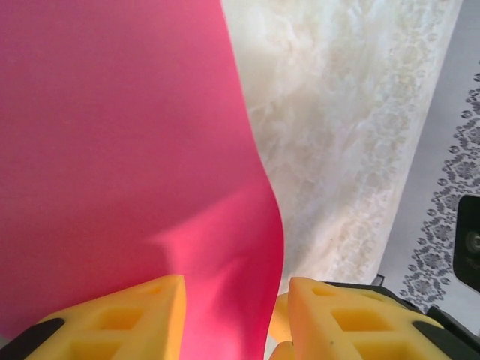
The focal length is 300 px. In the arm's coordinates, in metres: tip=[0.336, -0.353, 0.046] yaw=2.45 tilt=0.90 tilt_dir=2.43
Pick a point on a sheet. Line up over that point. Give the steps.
Sheet: at (112, 150)
Spot straight below the gripper: (189, 260)
Error right in the picture ≈ -0.018 m
Error up in the picture ≈ 0.047 m
Picture right, in the arm's axes = (cos(yaw), sin(yaw)) = (cos(2.45), sin(2.45)) = (-0.770, 0.638)
Picture up, in the arm's axes = (-sin(yaw), cos(yaw)) = (-0.638, -0.770)
Move = error right × picture right + error up × picture up = -0.018 × (-0.770, 0.638) + 0.047 × (-0.638, -0.770) = (-0.016, -0.048) m
New position = tip + move = (0.336, -0.353) + (-0.016, -0.048) = (0.320, -0.401) m
Length of the move = √((-0.016)² + (-0.048)²) = 0.051 m
Lined up already (within 0.02 m)? 0.051 ≥ 0.02, so no
